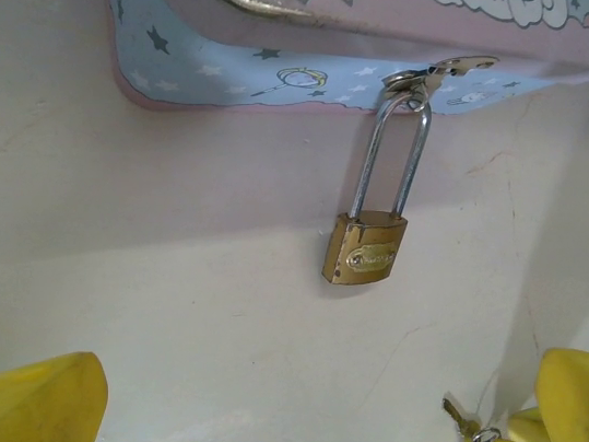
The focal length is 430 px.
The depth of the spot at x=306, y=16 is 0.082 m.
The distance between the lens and the tin at x=291, y=72 is 0.118 m.
Seen from the camera, the padlock at x=365, y=258 lies at a depth of 0.160 m.
In camera coordinates, the spot at x=197, y=270 has a depth of 0.144 m.
The distance from the camera to the spot at x=409, y=70 minus the distance to the spot at x=71, y=376 comes out to 0.044 m.
The camera sees the spot at x=334, y=213 at a depth of 0.174 m.
The distance between the lens and the spot at x=450, y=16 is 0.104 m.
